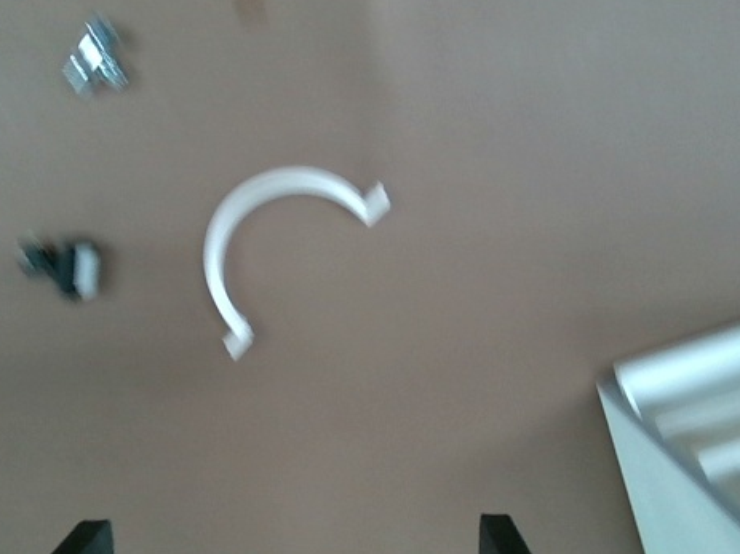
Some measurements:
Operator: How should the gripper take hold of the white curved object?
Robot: Gently, across its narrow band.
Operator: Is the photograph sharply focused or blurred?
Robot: The photograph is noticeably blurred.
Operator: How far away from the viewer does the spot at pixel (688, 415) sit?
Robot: The spot at pixel (688, 415) sits about 53.1 cm away.
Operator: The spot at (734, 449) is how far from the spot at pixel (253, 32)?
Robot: Looks like 49.5 cm.
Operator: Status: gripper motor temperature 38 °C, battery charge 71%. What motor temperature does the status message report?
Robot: The reported gripper motor temperature is 38 °C.
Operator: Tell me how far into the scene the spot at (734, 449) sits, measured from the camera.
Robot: It's about 46.4 cm away.
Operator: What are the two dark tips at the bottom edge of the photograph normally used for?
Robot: Gripping and holding objects.
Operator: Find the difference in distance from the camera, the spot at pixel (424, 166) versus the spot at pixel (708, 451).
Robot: About 7.8 cm.
